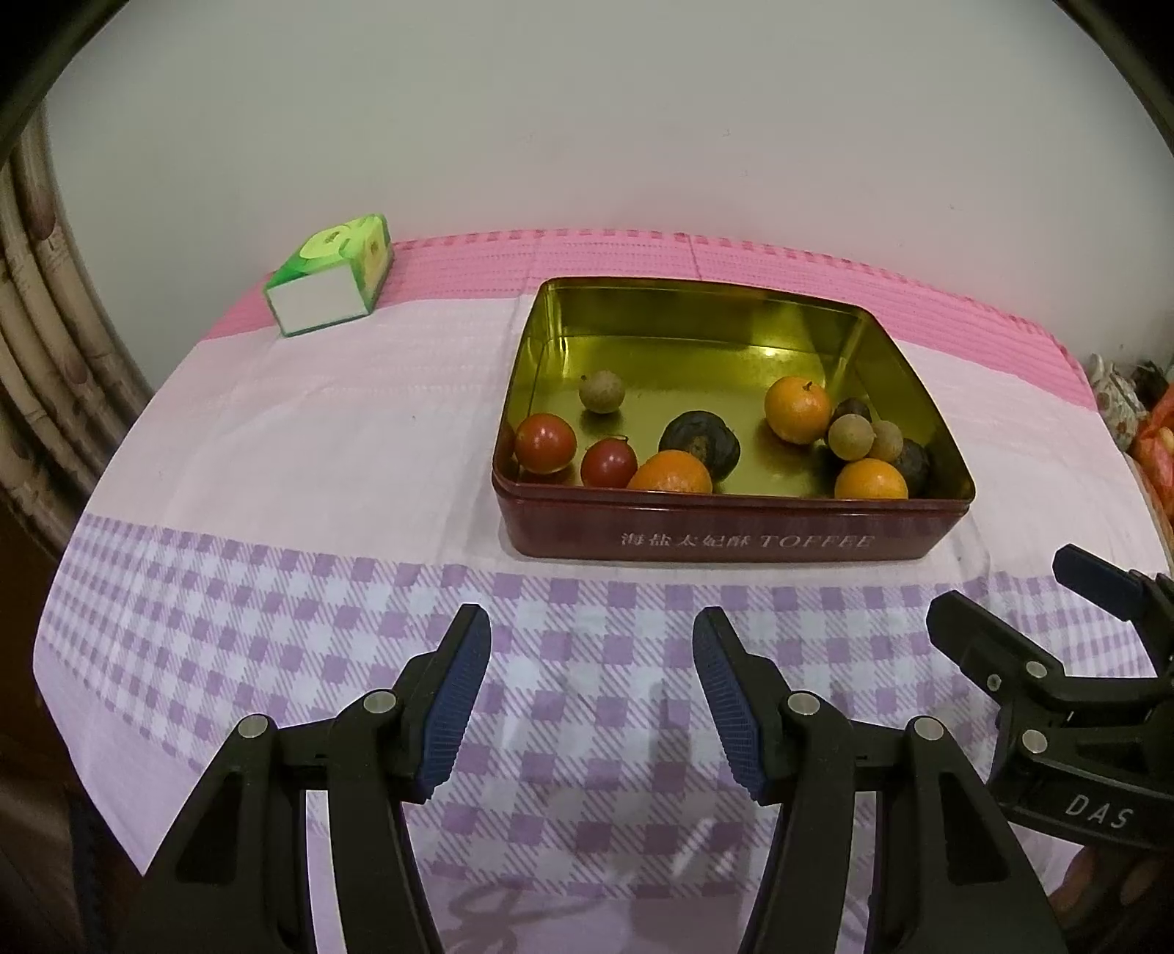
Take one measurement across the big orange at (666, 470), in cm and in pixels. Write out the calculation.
True size ~ 3.1 cm
Edges: (638, 469), (708, 473)
Size in the image = sqrt((708 - 638)**2 + (473 - 469)**2) = 70 px
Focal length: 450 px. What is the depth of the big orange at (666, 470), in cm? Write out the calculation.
Distance from the camera = focal length * true size / size in the image = 450 * 3.1 / 70 = 19.9 cm
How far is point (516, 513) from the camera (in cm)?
18.0
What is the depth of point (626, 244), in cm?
40.8
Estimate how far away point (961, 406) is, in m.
0.28
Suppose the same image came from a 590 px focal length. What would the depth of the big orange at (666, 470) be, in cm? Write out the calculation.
Distance from the camera = focal length * true size / size in the image = 590 * 3.1 / 70 = 26.1 cm
